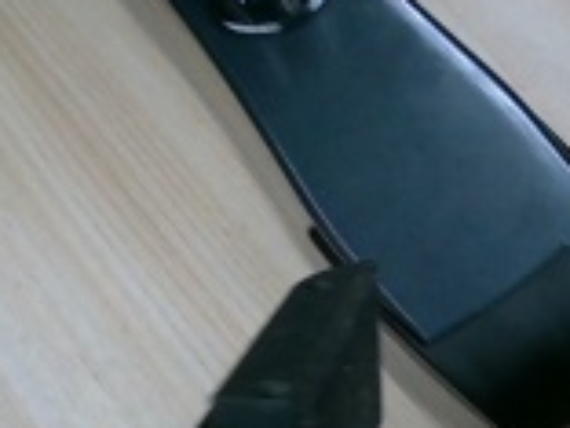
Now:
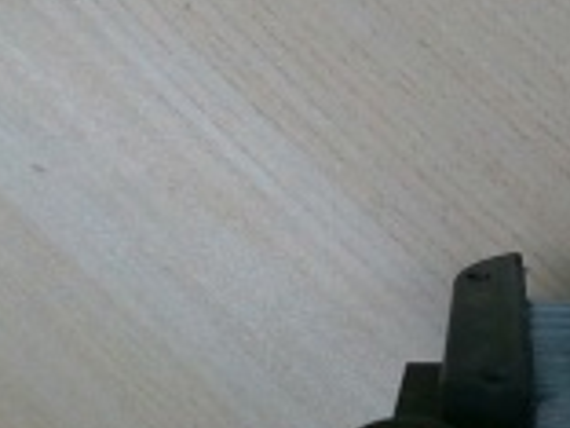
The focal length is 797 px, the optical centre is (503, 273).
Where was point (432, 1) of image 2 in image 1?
out of view
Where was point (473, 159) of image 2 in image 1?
out of view
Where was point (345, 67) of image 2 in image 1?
out of view
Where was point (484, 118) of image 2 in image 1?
out of view
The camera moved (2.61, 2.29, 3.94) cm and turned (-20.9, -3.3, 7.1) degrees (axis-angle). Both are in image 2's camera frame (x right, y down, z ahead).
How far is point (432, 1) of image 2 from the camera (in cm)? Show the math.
Match in image 1: out of view, so can't triangulate
Depth ≈ 11.3 cm
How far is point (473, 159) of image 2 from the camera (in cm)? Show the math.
Match in image 1: out of view, so can't triangulate
Depth ≈ 11.4 cm
